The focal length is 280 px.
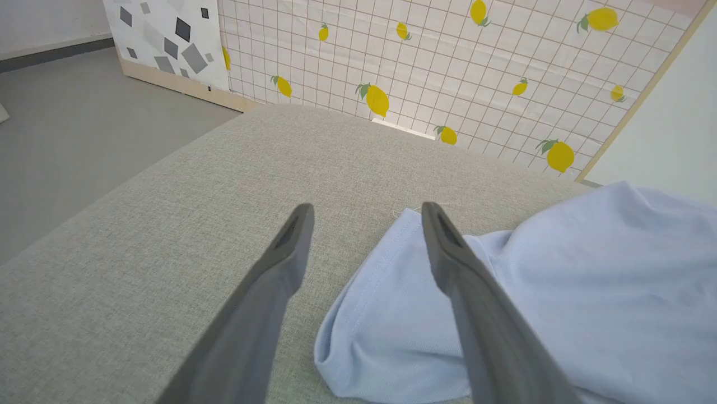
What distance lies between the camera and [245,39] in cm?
90.8

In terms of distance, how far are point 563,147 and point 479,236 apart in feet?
2.538

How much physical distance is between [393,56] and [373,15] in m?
0.120

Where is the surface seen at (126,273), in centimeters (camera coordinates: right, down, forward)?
(-15.5, 5.6, 17.7)

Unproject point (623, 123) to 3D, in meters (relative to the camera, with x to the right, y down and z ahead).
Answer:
(0.731, -0.182, 0.718)

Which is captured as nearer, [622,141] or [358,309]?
[358,309]

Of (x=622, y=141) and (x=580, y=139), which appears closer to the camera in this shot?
(x=580, y=139)

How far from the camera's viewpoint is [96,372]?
13.2 centimetres

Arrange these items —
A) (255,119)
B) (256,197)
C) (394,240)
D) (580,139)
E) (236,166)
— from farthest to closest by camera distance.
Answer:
(580,139), (255,119), (236,166), (256,197), (394,240)

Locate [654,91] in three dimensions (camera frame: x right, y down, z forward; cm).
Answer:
(91.6, -30.3, 79.1)

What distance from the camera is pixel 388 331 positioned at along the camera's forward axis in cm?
17.0

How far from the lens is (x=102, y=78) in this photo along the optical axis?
1.170 m

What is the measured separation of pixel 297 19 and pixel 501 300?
959 millimetres

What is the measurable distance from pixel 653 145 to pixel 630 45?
47.4 cm

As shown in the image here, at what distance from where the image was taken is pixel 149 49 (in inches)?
41.18

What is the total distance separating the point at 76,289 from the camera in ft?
0.540

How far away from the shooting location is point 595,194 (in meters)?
0.252

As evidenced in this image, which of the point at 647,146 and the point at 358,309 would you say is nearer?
the point at 358,309

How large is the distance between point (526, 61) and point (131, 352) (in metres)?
0.914

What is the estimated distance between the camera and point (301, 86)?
3.102 ft

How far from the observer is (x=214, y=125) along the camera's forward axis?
1.003 metres

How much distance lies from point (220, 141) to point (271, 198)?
0.131 metres

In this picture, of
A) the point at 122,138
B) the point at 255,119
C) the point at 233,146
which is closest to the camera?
the point at 233,146
